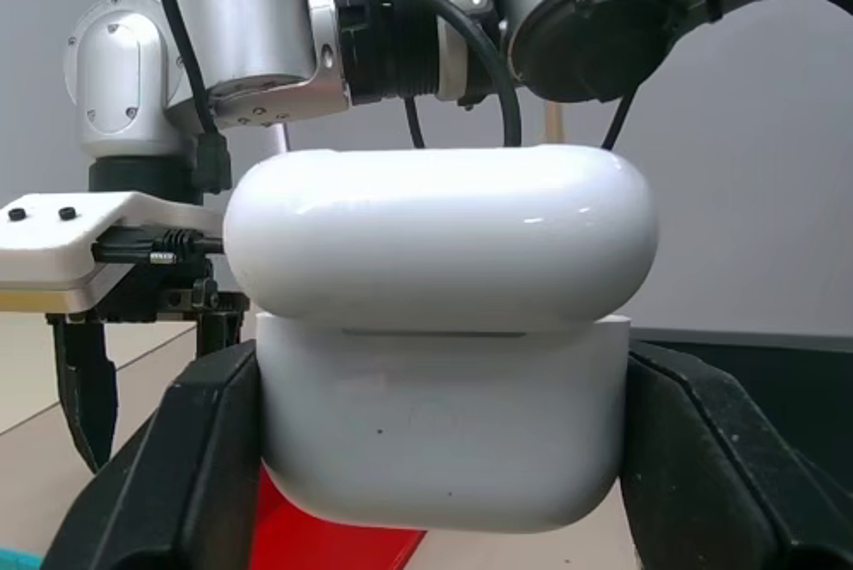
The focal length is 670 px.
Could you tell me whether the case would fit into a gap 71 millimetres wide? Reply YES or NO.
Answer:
YES
